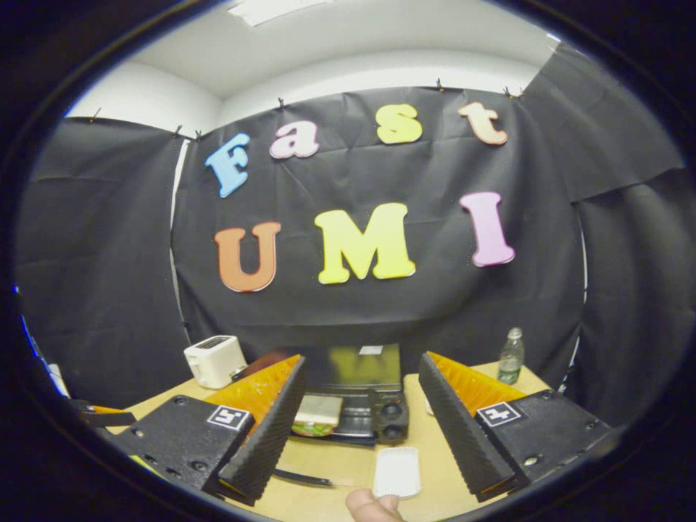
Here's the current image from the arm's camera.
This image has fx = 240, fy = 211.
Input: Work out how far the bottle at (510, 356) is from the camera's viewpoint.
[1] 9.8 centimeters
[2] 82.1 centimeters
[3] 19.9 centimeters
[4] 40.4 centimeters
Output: 4
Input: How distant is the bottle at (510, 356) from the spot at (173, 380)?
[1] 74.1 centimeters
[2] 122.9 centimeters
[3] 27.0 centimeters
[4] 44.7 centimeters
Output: 2
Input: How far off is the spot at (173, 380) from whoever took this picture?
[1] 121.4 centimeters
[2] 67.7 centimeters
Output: 2
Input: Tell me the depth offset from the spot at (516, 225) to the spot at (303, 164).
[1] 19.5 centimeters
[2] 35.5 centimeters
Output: 1
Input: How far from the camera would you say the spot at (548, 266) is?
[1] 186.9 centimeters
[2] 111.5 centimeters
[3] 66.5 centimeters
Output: 3
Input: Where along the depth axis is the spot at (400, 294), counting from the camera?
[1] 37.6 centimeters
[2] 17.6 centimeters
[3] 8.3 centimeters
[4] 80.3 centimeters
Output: 4
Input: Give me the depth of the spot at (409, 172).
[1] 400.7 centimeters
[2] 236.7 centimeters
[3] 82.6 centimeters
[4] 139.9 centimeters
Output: 3
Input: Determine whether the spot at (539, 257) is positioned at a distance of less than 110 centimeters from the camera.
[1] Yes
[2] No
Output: 1
